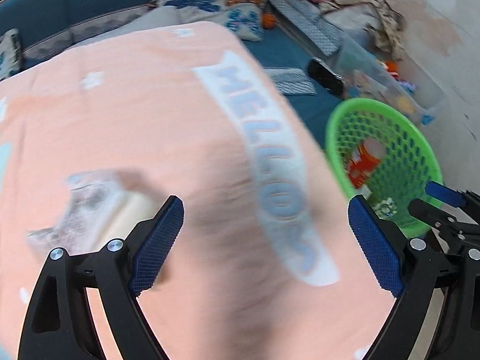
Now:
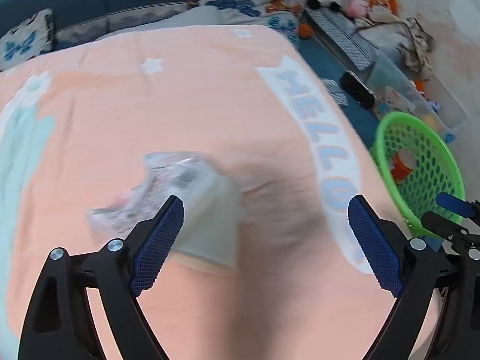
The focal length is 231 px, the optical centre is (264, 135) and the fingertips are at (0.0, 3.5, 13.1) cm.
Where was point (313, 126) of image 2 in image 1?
[252, 125]
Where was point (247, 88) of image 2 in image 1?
[182, 92]
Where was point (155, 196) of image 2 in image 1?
[73, 217]
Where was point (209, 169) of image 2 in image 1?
[118, 188]
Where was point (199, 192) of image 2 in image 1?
[108, 211]
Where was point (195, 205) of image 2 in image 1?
[105, 223]
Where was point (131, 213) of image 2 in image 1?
[55, 234]
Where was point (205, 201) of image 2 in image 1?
[115, 219]
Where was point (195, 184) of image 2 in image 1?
[104, 203]
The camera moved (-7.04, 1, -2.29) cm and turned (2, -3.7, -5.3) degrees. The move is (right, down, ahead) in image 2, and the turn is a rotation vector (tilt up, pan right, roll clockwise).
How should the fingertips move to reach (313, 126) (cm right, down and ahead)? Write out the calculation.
Match in image 1: (252, 125)
Lens distortion: small
Without the rotation = (252, 125) rotated by (-2, 3.7, 5.3) degrees = (268, 133)
Shift in x = 268 - 313 = -45 px
Pixels from centre = 268 - 264 = 4 px
Depth = (focal length * move right - pixels from centre * move ahead) / shift = (231 * (-7.04) - 4 * (-2.29)) / (-45) = (-1626.24 - (-9.16)) / (-45) = -1617.08 / (-45) = 35.9 cm
Right of the camera: about 7.8 cm
Down from the camera: about -1.4 cm
From the fingertips = (right, down, depth) - fingertips = (7.8, -1.4, 35.9) - (0.0, 3.5, 13.1) = (7.8, -4.9, 22.8) cm
Is that point where the fingertips would close? no
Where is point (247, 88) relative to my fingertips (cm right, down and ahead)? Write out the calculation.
Match in image 1: (182, 92)
Lens distortion: too large to triangulate
Estimated depth: about 36.4 cm
Right of the camera = (x - centre x) * depth / focal length = (247 - 264) * 36.4 / 231 = -2.7 cm
Down from the camera = (y - centre y) * depth / focal length = (88 - 135) * 36.4 / 231 = -7.4 cm
From the fingertips = (right, down, depth) - fingertips = (-2.7, -7.4, 36.4) - (0.0, 3.5, 13.1) = (-2.7, -10.9, 23.3) cm
Is that point where the fingertips would close? no
